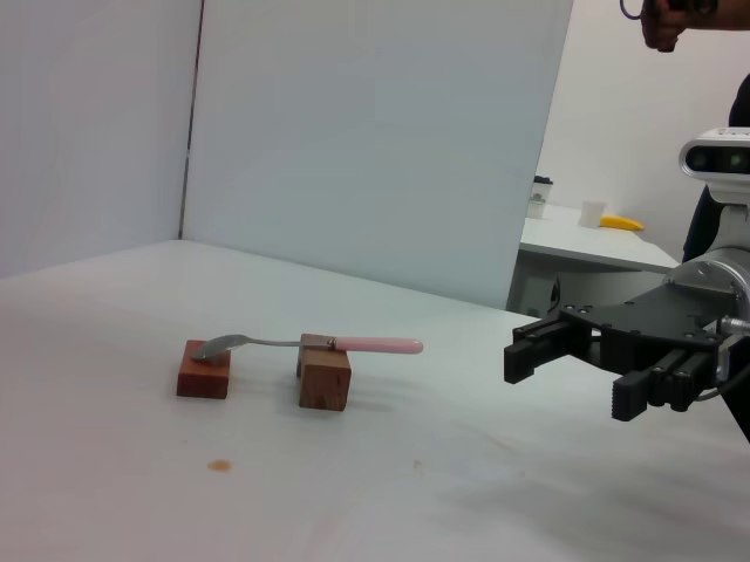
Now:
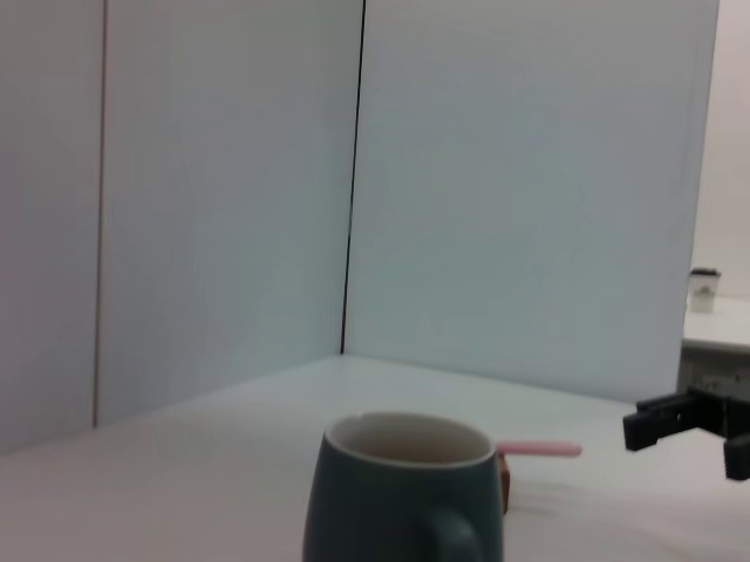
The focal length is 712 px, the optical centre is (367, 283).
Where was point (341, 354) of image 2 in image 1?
[178, 239]
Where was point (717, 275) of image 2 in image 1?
[550, 184]
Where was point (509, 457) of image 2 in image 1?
[350, 353]
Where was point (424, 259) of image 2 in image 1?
[274, 143]
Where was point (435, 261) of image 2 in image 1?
[286, 146]
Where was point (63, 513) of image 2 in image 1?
out of view
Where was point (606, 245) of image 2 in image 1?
[460, 143]
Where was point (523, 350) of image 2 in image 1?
[370, 246]
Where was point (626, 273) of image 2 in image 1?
[476, 173]
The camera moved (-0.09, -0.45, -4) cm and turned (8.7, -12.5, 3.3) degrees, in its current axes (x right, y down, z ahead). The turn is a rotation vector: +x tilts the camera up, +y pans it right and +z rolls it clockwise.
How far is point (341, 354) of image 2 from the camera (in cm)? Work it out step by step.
Same point in image 1: (178, 239)
Lens distortion: small
Corrected for the turn = (178, 239) rotated by (-8.7, 12.5, -3.3) degrees = (338, 354)
Parallax in x = 338 - 341 = -3 px, too small to triangulate
Depth by eye: about 94.7 cm
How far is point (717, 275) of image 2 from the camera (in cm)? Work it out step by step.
Same point in image 1: (550, 184)
Lens distortion: small
Corrected for the turn = (550, 184) rotated by (-8.7, 12.5, -3.3) degrees = (722, 274)
Parallax in x = 722 - 717 = 5 px, too small to triangulate
Depth by eye: about 197.4 cm
